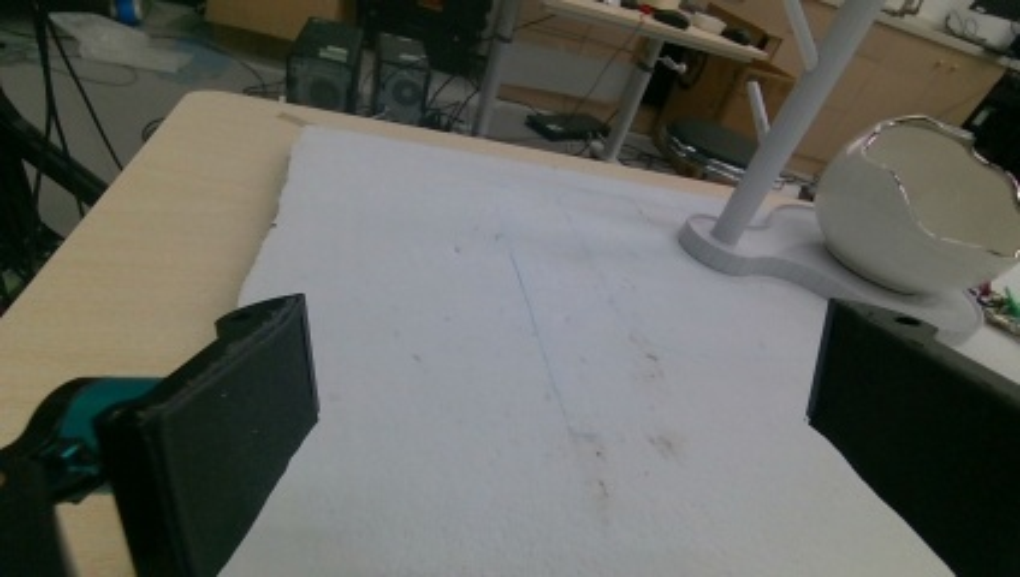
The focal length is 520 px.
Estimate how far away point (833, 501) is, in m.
0.23
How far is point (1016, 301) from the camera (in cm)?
44.2
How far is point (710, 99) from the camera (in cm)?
227.7
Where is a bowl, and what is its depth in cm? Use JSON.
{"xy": [876, 212], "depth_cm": 35.4}
